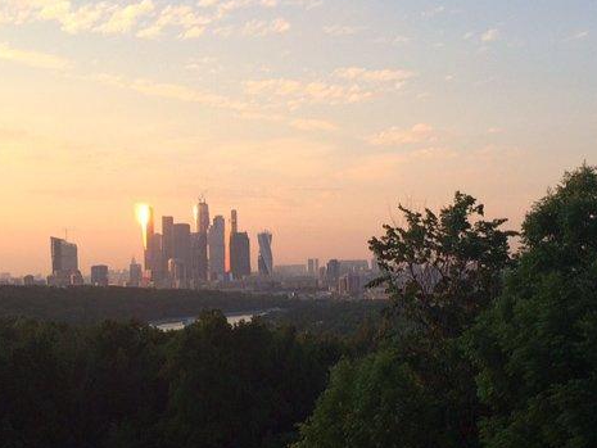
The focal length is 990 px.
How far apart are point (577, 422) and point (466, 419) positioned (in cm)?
930

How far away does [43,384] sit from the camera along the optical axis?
70408 mm

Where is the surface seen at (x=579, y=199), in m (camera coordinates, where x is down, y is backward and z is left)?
(-0.57, -23.16, -6.61)

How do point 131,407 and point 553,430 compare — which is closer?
point 553,430

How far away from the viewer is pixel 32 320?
257 ft

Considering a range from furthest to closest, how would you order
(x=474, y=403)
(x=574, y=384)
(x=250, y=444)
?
(x=250, y=444) > (x=474, y=403) > (x=574, y=384)

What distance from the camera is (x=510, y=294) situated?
22848 mm

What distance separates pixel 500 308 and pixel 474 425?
565 centimetres

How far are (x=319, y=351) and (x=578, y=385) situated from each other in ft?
185

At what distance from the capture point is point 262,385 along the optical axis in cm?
6999

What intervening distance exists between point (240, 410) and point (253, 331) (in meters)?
6.16

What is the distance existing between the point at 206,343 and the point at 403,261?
40672 millimetres

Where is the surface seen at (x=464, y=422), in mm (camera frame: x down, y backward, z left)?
(5526, -27115, -4600)

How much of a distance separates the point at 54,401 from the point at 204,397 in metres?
11.6

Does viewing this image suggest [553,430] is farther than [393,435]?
No

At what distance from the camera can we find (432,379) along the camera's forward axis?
28.5 meters

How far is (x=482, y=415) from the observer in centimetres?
2705

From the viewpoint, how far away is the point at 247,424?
6732 cm

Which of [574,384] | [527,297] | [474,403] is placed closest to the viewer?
[574,384]

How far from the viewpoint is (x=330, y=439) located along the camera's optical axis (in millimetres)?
26843

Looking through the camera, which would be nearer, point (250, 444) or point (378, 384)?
point (378, 384)

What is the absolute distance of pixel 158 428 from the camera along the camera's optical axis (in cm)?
6819

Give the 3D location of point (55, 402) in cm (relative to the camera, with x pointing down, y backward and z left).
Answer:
(1279, -7092, 1734)
